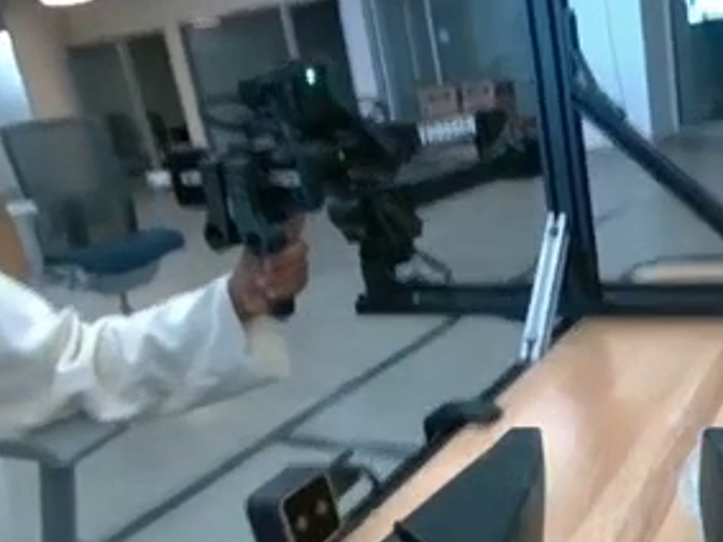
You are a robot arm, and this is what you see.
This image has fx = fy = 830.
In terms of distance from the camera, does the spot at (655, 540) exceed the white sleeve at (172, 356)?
No.

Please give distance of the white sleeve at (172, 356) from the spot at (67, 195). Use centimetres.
Around 344.6 centimetres, point to point.

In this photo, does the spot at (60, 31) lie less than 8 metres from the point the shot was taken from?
Yes.

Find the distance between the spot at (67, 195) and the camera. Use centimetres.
Estimated at 399.0 centimetres.

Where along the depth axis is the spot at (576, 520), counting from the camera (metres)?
Looks like 0.460 metres.

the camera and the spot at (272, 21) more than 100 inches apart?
Yes.

